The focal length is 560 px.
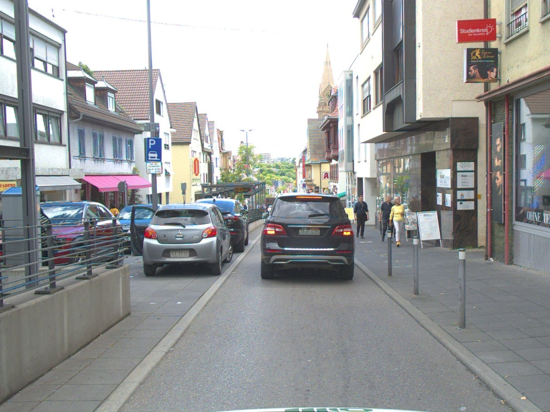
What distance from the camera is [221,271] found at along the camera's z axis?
11743 mm

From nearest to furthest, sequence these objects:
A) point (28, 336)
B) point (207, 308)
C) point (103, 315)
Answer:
point (28, 336) → point (103, 315) → point (207, 308)

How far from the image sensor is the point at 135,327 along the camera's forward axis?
22.5 feet

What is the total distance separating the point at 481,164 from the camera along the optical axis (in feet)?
52.2

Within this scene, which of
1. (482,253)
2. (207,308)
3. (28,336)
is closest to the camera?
(28,336)

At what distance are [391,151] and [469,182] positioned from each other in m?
9.23

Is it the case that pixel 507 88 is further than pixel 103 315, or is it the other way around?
pixel 507 88

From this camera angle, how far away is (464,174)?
16.0 metres

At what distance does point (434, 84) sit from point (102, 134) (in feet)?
86.4

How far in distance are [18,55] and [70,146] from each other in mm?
26603

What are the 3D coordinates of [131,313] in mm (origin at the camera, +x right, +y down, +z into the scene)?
(-1936, 1391, 7589)

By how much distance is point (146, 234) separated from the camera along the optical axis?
522 inches

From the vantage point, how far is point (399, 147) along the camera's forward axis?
23.1 m

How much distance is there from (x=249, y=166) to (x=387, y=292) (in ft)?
140

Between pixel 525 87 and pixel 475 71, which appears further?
pixel 475 71

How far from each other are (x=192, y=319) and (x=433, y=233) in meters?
11.7

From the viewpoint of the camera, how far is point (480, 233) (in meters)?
16.0

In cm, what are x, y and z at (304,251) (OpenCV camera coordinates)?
(56, 82, 1051)

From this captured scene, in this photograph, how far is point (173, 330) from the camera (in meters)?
6.79

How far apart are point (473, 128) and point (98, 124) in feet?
85.1

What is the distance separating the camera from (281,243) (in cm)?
1052

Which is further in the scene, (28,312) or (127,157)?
(127,157)

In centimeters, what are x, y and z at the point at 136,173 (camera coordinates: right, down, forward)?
(-1086, -246, 4417)
